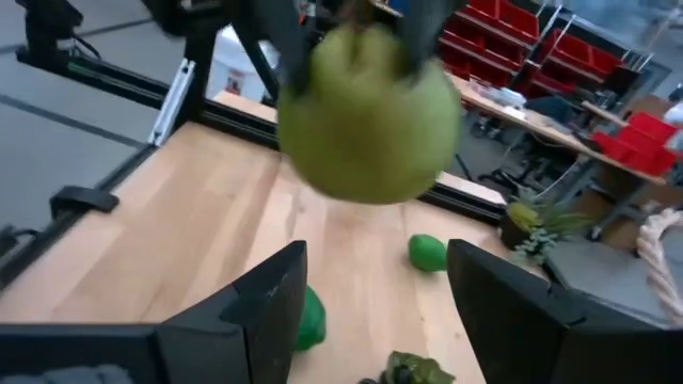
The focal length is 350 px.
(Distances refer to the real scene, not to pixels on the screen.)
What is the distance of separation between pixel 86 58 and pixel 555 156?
3384 millimetres

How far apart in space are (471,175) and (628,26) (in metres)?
2.743

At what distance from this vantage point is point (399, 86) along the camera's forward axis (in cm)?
10.1

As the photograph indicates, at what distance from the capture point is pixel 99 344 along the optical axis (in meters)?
0.035

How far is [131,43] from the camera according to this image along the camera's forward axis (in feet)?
8.434

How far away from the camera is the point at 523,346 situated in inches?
2.68

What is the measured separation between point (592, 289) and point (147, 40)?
12.519 ft

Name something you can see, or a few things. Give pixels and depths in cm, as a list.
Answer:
- pear (367, 112): 10.1 cm

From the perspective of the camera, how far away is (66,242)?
0.345 m

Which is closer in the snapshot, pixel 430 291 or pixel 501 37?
pixel 430 291

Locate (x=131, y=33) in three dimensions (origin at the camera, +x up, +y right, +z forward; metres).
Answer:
(1.279, -1.681, 2.715)

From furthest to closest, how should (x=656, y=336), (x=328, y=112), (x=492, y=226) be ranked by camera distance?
1. (x=492, y=226)
2. (x=328, y=112)
3. (x=656, y=336)

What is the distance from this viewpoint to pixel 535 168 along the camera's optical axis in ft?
10.558

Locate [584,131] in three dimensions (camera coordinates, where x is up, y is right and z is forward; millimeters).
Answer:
(486, 1877, 2655)

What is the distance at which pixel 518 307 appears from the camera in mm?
69

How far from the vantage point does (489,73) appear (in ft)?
12.445

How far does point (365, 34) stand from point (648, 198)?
3.640m

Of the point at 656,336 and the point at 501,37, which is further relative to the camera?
the point at 501,37
